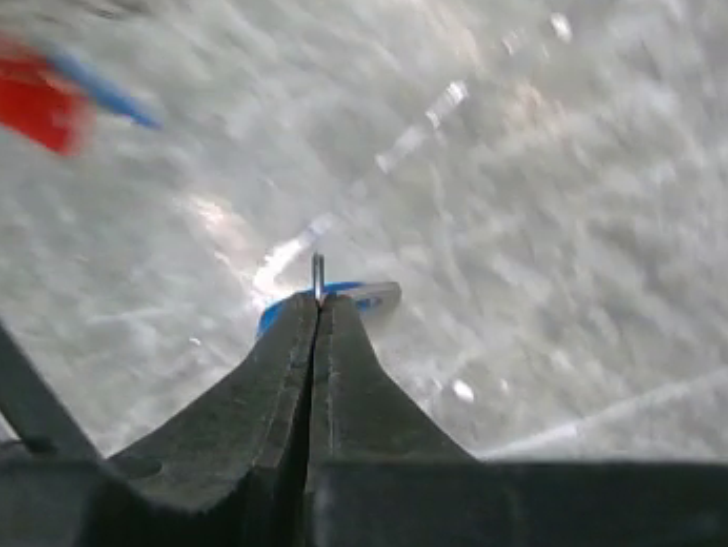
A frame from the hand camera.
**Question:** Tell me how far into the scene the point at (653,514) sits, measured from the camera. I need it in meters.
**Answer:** 0.033

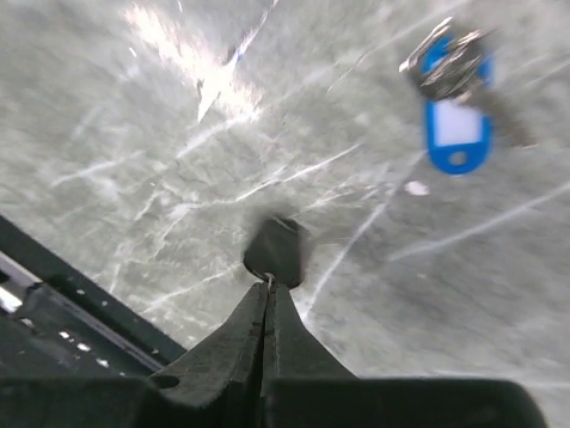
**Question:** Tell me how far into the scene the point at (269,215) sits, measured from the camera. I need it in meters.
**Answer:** 0.198

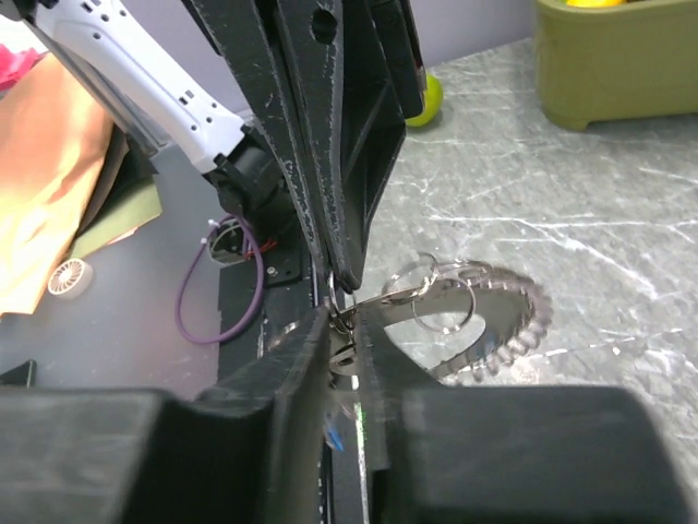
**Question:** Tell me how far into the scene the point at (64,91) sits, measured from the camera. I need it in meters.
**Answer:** 0.789

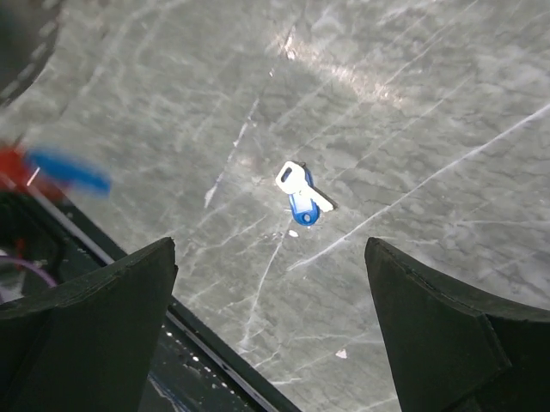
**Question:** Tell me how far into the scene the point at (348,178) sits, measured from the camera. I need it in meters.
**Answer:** 0.259

